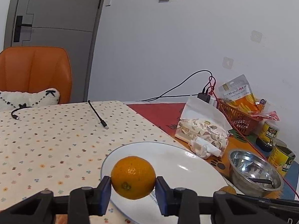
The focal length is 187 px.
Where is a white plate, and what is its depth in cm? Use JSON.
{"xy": [176, 167], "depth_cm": 34.4}
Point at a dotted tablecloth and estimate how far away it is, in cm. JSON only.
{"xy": [24, 144], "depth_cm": 32.8}
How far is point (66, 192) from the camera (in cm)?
25.3
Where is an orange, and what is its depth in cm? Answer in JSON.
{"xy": [133, 177], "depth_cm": 14.1}
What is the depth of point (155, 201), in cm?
26.8
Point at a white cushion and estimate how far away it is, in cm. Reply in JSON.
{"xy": [11, 101], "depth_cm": 69.5}
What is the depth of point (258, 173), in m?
0.360
